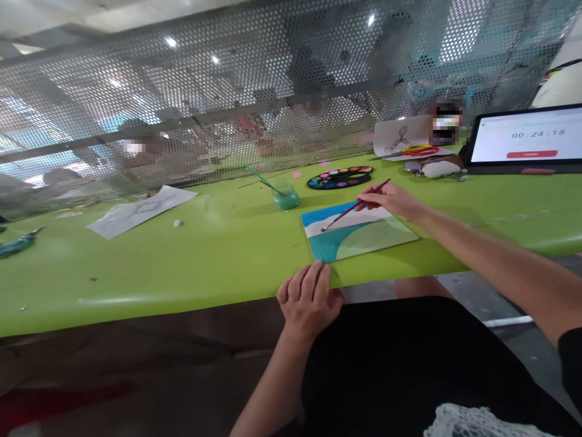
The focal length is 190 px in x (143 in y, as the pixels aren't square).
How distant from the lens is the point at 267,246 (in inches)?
15.33

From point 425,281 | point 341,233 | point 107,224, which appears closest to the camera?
point 341,233

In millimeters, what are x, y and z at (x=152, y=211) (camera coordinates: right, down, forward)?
(-460, -30, 701)

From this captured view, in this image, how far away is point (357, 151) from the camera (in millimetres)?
730

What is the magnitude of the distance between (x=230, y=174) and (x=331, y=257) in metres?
0.697

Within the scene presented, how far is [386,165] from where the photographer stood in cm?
57.0

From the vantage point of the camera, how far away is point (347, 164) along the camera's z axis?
648mm

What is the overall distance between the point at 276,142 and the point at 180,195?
24.12 inches

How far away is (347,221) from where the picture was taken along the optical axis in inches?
14.93

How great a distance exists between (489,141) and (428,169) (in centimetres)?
16.6

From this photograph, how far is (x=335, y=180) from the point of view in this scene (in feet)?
1.850

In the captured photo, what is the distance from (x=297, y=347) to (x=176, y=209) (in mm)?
619

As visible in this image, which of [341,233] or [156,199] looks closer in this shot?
[341,233]

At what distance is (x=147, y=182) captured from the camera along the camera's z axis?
3.189ft

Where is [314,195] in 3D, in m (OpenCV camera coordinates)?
(0.067, -0.087, 0.529)

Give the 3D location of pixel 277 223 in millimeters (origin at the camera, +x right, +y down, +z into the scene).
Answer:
(-30, 16, 451)

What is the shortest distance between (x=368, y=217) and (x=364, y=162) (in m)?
0.377

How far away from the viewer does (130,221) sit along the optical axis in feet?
2.205

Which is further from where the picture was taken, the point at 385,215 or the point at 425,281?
the point at 425,281

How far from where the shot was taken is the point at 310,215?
439 millimetres

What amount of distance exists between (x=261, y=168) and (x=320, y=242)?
22.60 inches

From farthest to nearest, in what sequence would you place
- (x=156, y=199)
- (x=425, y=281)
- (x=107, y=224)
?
(x=156, y=199) → (x=107, y=224) → (x=425, y=281)

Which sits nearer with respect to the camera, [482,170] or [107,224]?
[482,170]
